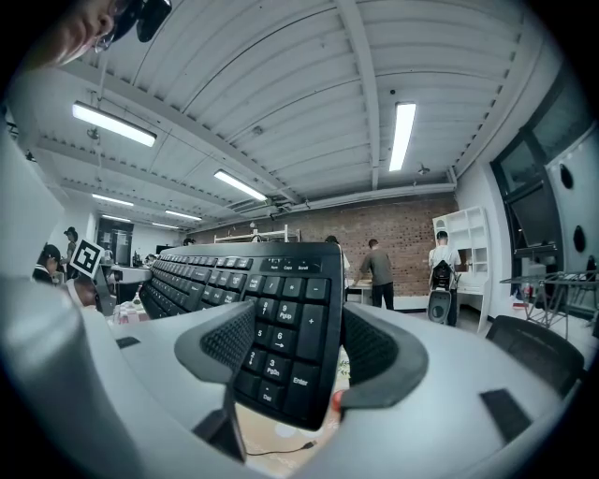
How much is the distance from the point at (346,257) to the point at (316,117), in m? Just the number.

2.758

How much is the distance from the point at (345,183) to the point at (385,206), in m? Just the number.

1.043

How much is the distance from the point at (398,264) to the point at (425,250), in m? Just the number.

0.669

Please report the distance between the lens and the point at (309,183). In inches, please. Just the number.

120.2

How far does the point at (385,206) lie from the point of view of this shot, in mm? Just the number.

2883

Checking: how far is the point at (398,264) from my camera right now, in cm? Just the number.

260.5

